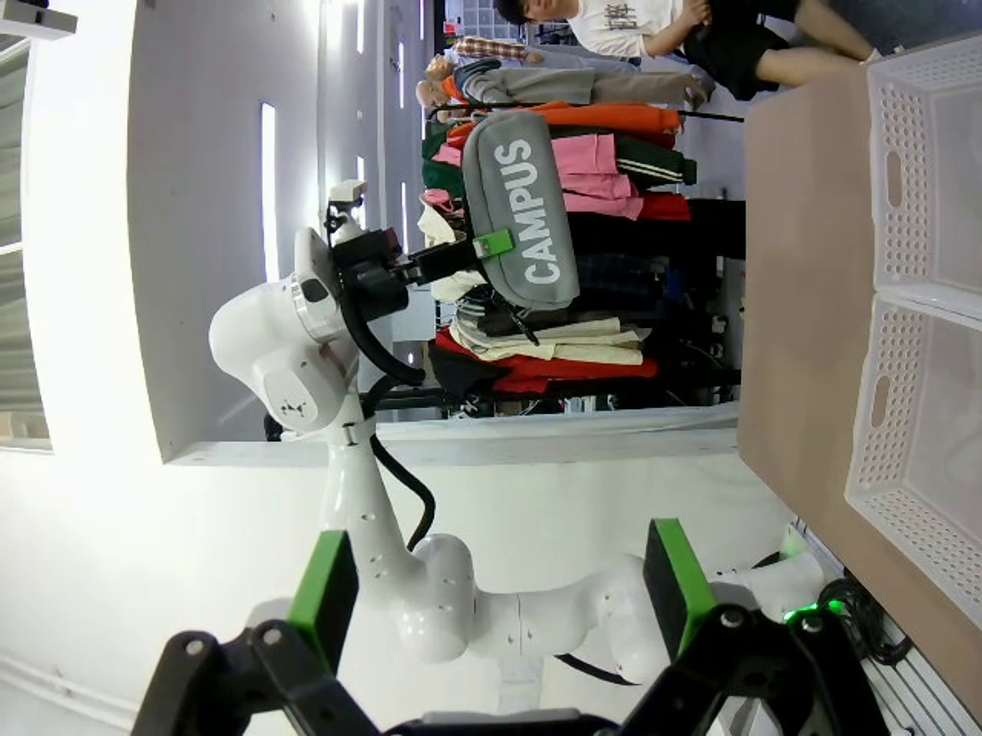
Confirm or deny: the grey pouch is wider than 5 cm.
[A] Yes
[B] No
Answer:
[A] Yes
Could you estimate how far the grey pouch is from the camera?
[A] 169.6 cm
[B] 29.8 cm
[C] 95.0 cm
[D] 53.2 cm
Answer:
[D] 53.2 cm
